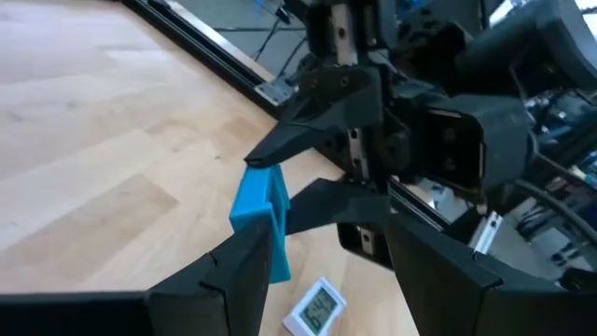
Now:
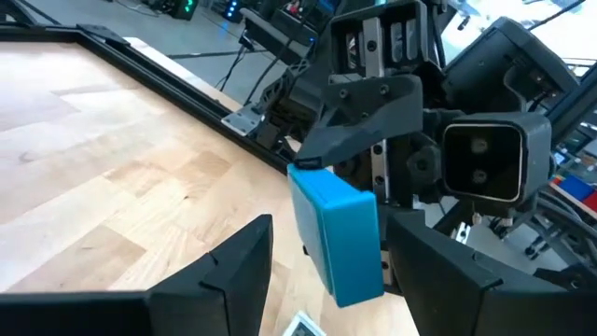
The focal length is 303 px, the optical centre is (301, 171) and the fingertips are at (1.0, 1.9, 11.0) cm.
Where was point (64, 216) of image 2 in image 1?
[106, 161]
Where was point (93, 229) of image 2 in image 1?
[132, 176]
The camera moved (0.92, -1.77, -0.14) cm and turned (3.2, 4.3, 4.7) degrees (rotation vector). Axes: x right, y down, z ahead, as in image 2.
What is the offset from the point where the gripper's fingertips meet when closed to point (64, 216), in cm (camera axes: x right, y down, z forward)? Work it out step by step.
Match in image 1: (106, 161)
Lens distortion: small
Without the rotation = (106, 161) rotated by (-3.2, -4.3, -4.7) degrees = (72, 196)
Shift in y = 196 - 216 = -20 px
Pixels from centre = 196 - 171 = 25 px
Depth = (focal length * move down - pixels from centre * move ahead) / shift = (303 * (-1.77) - 25 * (-0.14)) / (-20) = (-536.31 - (-3.5)) / (-20) = -532.81 / (-20) = 26.6 cm
Right of the camera ~ -21.0 cm
Down from the camera ~ 4.0 cm
From the fingertips = (right, down, depth) - fingertips = (-21.0, 4.0, 26.6) - (1.0, 1.9, 11.0) = (-22.0, 2.1, 15.6) cm
If I closed now, would that point be between the fingertips? no
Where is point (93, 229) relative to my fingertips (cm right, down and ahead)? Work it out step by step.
Match in image 1: (132, 176)
Lens distortion: small
Without the rotation = (132, 176) rotated by (-3.2, -4.3, -4.7) degrees = (102, 209)
Shift in y = 209 - 229 = -20 px
Pixels from centre = 209 - 171 = 38 px
Depth = (focal length * move down - pixels from centre * move ahead) / shift = (303 * (-1.77) - 38 * (-0.14)) / (-20) = (-536.31 - (-5.32)) / (-20) = -530.99 / (-20) = 26.5 cm
Right of the camera ~ -18.3 cm
Down from the camera ~ 5.2 cm
From the fingertips = (right, down, depth) - fingertips = (-18.3, 5.2, 26.5) - (1.0, 1.9, 11.0) = (-19.3, 3.3, 15.5) cm
If I closed now, would that point be between the fingertips? no
